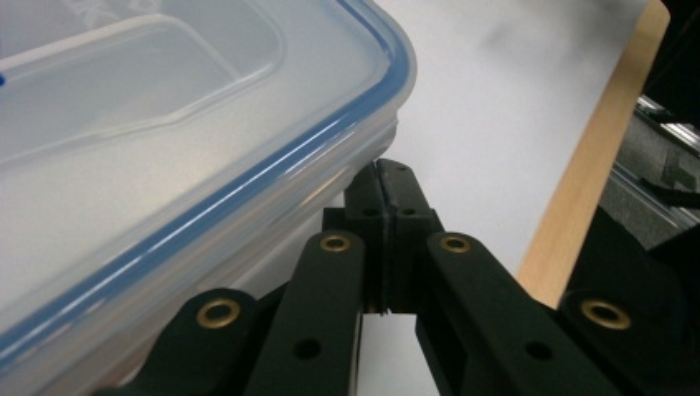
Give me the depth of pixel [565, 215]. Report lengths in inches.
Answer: 7.6 inches.
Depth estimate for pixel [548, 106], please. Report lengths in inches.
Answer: 8.1 inches.
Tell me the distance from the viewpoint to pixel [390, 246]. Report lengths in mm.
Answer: 86 millimetres.
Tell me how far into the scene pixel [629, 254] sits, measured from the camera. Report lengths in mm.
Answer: 311 millimetres.
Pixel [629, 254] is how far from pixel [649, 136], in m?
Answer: 1.338 metres.
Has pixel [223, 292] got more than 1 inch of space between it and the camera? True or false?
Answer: True.
